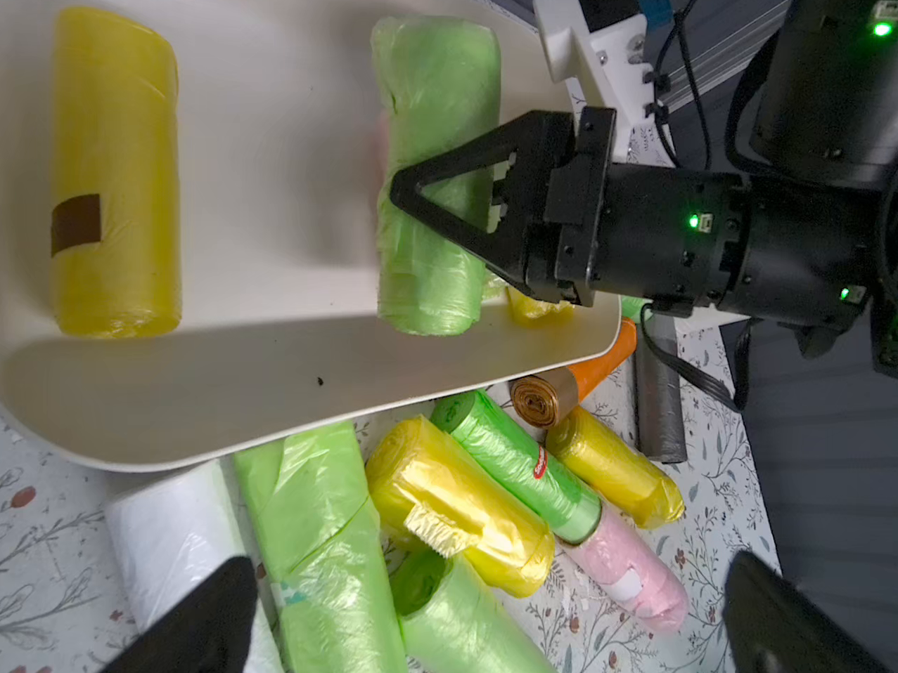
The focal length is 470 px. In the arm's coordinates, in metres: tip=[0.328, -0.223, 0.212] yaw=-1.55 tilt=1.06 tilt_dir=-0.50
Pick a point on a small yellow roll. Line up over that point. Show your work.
Small yellow roll: at (583, 443)
Going straight down, the gripper lands at: (220, 542)
Offset right in the image ≈ 0.237 m
Offset up in the image ≈ 0.060 m
Image right, in the arm's axes = (cos(yaw), sin(yaw)) = (cos(-1.55), sin(-1.55)) = (0.021, -1.000)
Image up, in the arm's axes = (-sin(yaw), cos(yaw)) = (1.000, 0.021)
Move = offset right × image right + offset up × image up = 0.237 × (0.021, -1.000) + 0.060 × (1.000, 0.021) = (0.065, -0.236) m
Target = tip + move = (0.328, -0.223) + (0.065, -0.236) = (0.393, -0.459) m
Distance to move = √(0.065² + (-0.236)²) = 0.245 m
Already lined up (within 0.02 m)? 0.245 ≥ 0.02, so no
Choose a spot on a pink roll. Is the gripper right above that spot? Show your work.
Pink roll: at (616, 558)
Going straight down, the gripper lands at: (220, 542)
Offset right in the image ≈ 0.262 m
Offset up in the image ≈ -0.016 m
Image right, in the arm's axes = (cos(yaw), sin(yaw)) = (cos(-1.55), sin(-1.55)) = (0.021, -1.000)
Image up, in the arm's axes = (-sin(yaw), cos(yaw)) = (1.000, 0.021)
Move = offset right × image right + offset up × image up = 0.262 × (0.021, -1.000) + (-0.016) × (1.000, 0.021) = (-0.010, -0.262) m
Target = tip + move = (0.328, -0.223) + (-0.010, -0.262) = (0.318, -0.485) m
Distance to move = √((-0.010)² + (-0.262)²) = 0.262 m
Lined up (within 0.02 m)? 0.262 ≥ 0.02, so no
